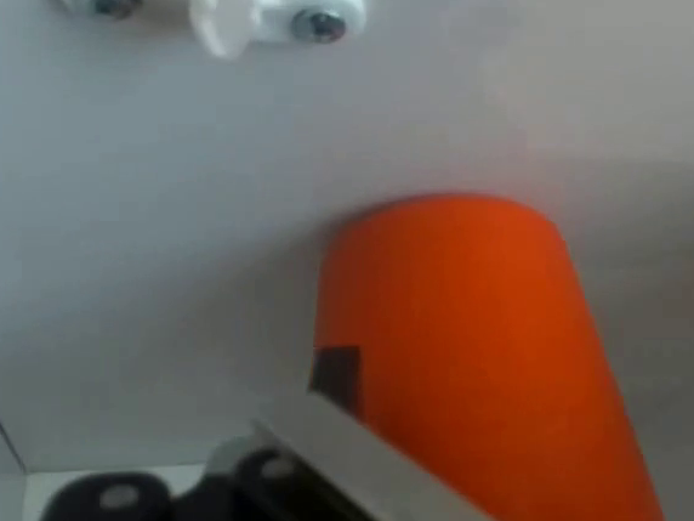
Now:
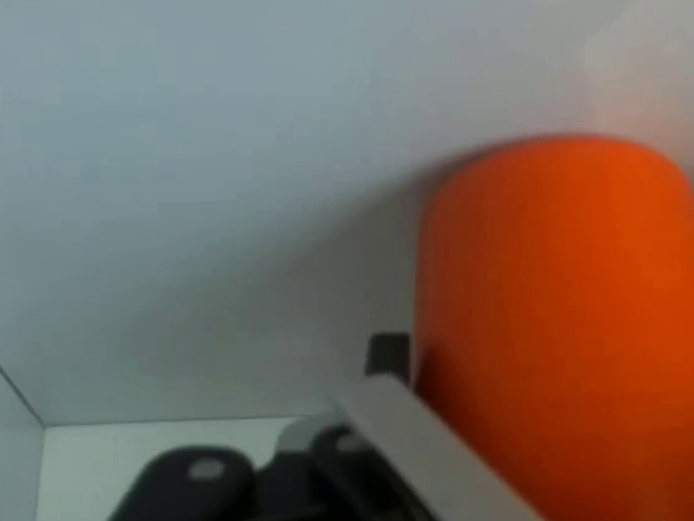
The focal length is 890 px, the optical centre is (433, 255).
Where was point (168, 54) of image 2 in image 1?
[197, 161]
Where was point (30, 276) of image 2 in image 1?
[42, 334]
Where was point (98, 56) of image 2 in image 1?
[141, 163]
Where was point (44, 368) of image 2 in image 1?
[34, 415]
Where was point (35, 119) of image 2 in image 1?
[77, 208]
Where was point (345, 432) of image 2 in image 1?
on the gripper
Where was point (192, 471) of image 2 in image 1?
on the gripper
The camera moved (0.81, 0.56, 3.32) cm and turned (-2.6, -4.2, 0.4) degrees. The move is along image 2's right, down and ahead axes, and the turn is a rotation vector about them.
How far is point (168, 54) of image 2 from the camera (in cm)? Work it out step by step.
Match in image 1: (197, 161)
Lens distortion: small
Without the rotation = (197, 161) rotated by (2.6, 4.2, -0.4) degrees = (264, 123)
Parallax in x = 264 - 168 = 96 px
Pixels from centre = 264 - 433 = -169 px
Depth = (focal length * move right - pixels from centre * move ahead) / parallax = (890 * 0.81 - (-169) * 3.32) / 96 = (720.9 - (-561.08)) / 96 = 1281.98 / 96 = 13.4 cm
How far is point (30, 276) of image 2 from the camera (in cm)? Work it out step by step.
Match in image 1: (42, 334)
Lens distortion: small
Without the rotation = (42, 334) rotated by (2.6, 4.2, -0.4) degrees = (119, 294)
Parallax in x = 119 - 30 = 89 px
Pixels from centre = 119 - 433 = -314 px
Depth = (focal length * move right - pixels from centre * move ahead) / parallax = (890 * 0.81 - (-314) * 3.32) / 89 = (720.9 - (-1042.48)) / 89 = 1763.38 / 89 = 19.8 cm
